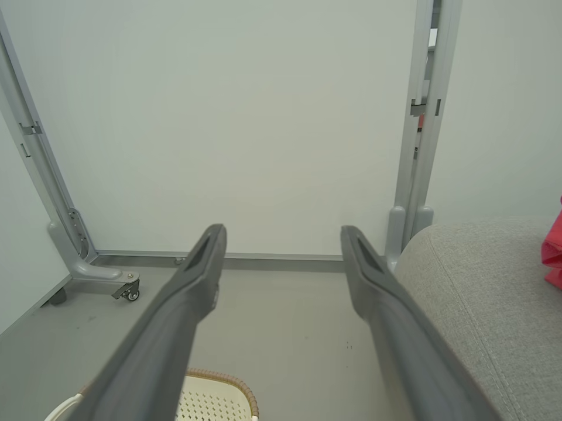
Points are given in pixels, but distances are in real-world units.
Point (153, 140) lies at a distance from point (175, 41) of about 23.8 cm.
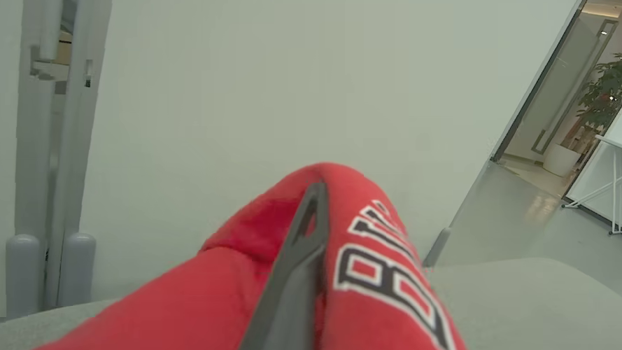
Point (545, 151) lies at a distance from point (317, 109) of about 426.5 cm.
